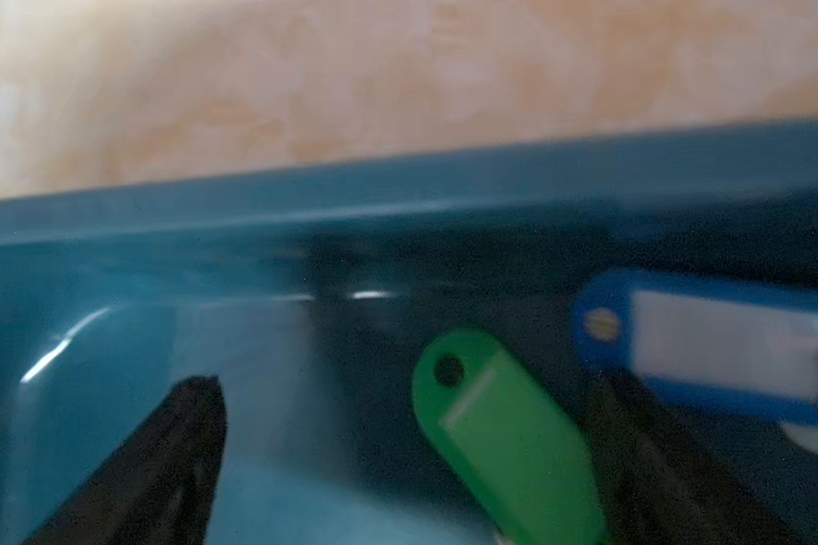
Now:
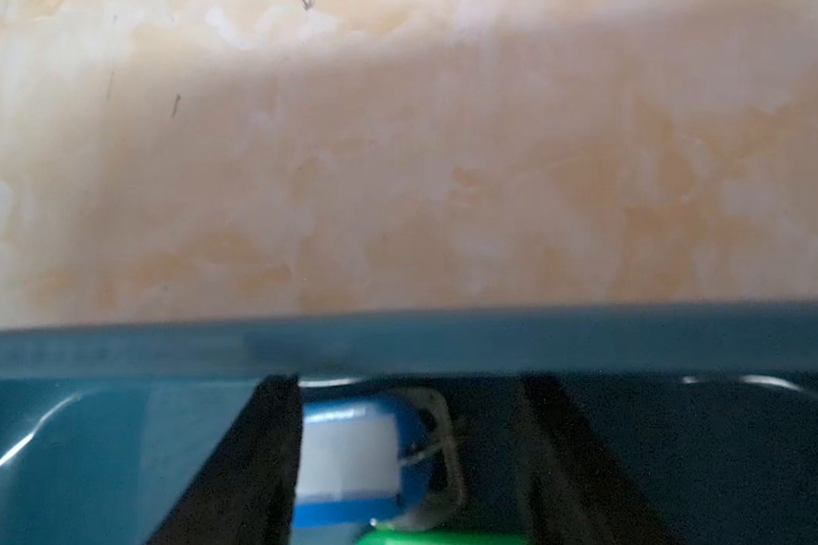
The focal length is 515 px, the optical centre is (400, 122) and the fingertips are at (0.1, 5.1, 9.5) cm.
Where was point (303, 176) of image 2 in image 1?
[290, 36]
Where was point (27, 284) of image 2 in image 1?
[37, 172]
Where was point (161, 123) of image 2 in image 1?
[152, 7]
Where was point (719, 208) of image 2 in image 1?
[700, 4]
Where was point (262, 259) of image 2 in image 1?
[255, 117]
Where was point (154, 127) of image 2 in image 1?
[146, 12]
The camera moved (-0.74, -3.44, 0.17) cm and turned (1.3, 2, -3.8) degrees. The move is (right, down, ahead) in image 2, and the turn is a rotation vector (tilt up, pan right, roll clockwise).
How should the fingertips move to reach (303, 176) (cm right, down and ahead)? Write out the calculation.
Same point in image 1: (290, 36)
Lens distortion: small
Without the rotation = (290, 36) rotated by (-1.3, -2, 3.8) degrees = (277, 40)
Shift in y = 40 - 176 = -136 px
Pixels from centre = 40 - 122 = -82 px
Depth = (focal length × move down - pixels from centre × move ahead) / shift = (515 × (-3.44) - (-82) × 0.17) / (-136) = (-1771.6 - (-13.94)) / (-136) = -1757.66 / (-136) = 12.9 cm
Right of the camera = (x - centre x) × depth / focal length = (303 - 400) × 12.9 / 515 = -2.4 cm
Down from the camera = (y - centre y) × depth / focal length = (176 - 122) × 12.9 / 515 = 1.4 cm
Offset = (right, down, depth) - fingertips = (-2.4, 1.4, 12.9) - (0.1, 5.1, 9.5) = (-2.5, -3.7, 3.4) cm
Is that point where the fingertips would close? no
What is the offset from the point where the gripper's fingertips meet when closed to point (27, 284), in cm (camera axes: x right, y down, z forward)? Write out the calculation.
Same point in image 1: (37, 172)
Lens distortion: small
Without the rotation = (37, 172) rotated by (-1.3, -2, 3.8) degrees = (6, 160)
Shift in y = 160 - 284 = -124 px
Pixels from centre = 160 - 122 = 38 px
Depth = (focal length × move down - pixels from centre × move ahead) / shift = (515 × (-3.44) - 38 × 0.17) / (-124) = (-1771.6 - 6.46) / (-124) = -1778.06 / (-124) = 14.3 cm
Right of the camera ≈ -10.4 cm
Down from the camera ≈ 4.2 cm
Offset = (right, down, depth) - fingertips = (-10.4, 4.2, 14.3) - (0.1, 5.1, 9.5) = (-10.5, -0.9, 4.8) cm
Is that point where the fingertips would close? no
